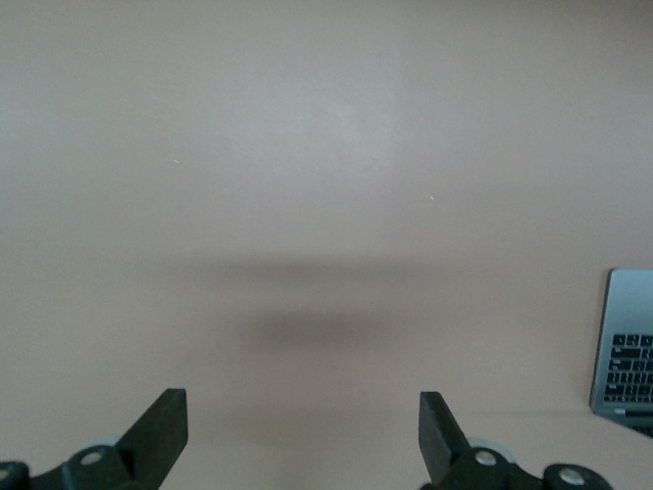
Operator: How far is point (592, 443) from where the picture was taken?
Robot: Around 570 mm.
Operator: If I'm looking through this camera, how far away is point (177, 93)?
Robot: 486 mm, roughly.
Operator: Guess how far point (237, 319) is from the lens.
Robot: Roughly 531 mm.
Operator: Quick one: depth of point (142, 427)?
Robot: It's about 119 mm away.
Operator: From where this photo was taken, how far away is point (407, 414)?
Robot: Looks like 557 mm.
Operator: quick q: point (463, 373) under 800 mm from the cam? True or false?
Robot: true
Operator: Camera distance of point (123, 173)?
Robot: Point (123, 173) sits about 500 mm away.
